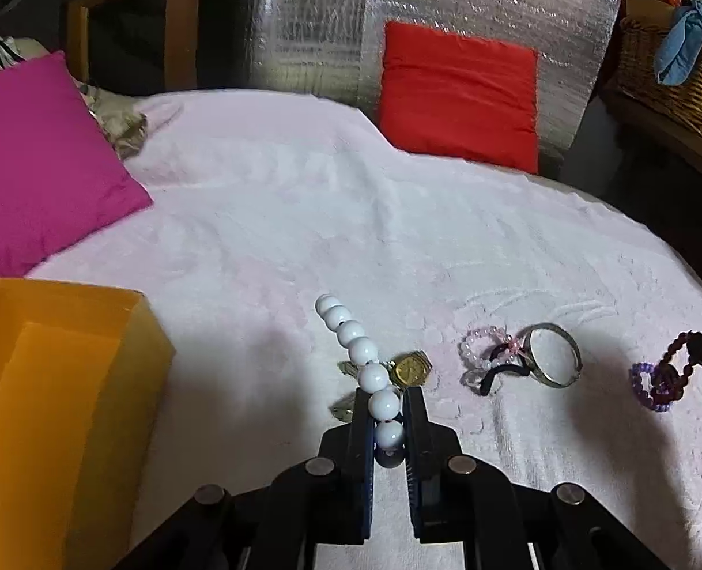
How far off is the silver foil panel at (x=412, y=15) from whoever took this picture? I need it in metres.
0.72 metres
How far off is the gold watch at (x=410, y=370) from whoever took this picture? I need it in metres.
0.25 metres
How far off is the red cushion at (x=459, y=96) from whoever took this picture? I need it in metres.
0.71 metres
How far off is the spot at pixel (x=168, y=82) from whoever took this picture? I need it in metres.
0.69 metres
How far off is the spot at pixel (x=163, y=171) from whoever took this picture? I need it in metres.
0.49 metres
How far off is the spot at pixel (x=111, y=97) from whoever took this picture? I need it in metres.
0.60 metres
